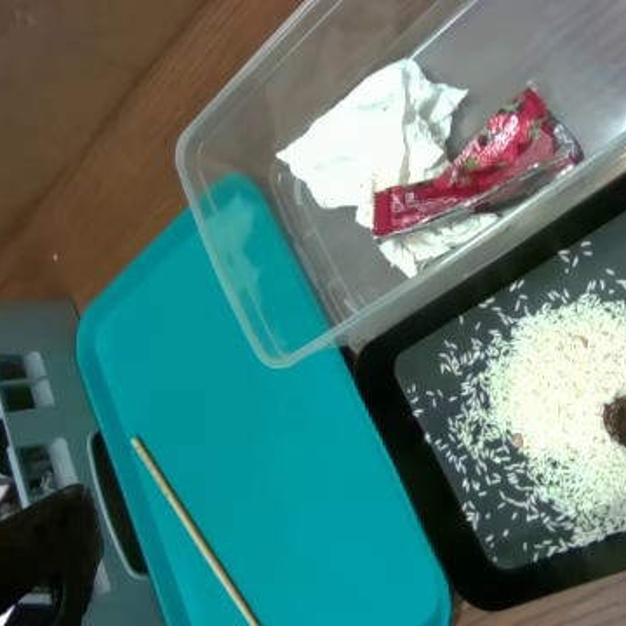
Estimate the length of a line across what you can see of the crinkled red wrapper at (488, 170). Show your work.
True span: about 12.2 cm
Edges: (394, 236), (558, 122)
Span in pixels = sqrt((558 - 394)^2 + (236 - 122)^2) = 200 px
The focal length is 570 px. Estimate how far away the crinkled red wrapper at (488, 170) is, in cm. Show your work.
Distance = focal length * true span / span in pixels = 570 * 12.2 / 200 = 34.8 cm
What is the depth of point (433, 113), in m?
0.39
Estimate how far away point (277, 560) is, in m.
0.48
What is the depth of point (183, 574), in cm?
53.8
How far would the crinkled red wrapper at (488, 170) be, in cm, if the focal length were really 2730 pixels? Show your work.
Distance = focal length * true span / span in pixels = 2730 * 12.2 / 200 = 166.5 cm
